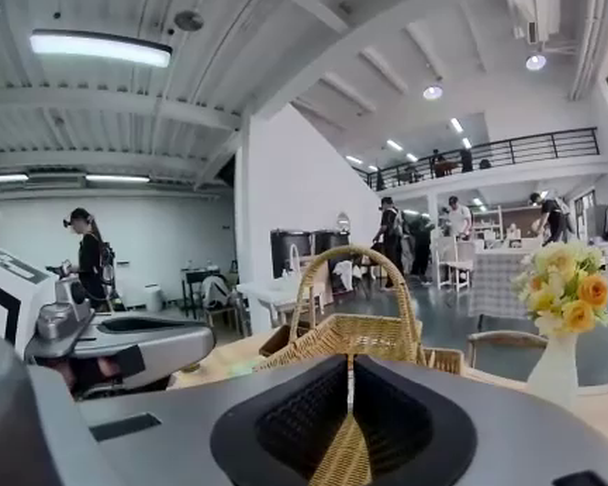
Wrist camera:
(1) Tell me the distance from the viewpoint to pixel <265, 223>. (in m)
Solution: 2.39
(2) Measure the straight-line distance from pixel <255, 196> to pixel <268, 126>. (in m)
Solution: 0.90
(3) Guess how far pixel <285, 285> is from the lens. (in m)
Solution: 1.85
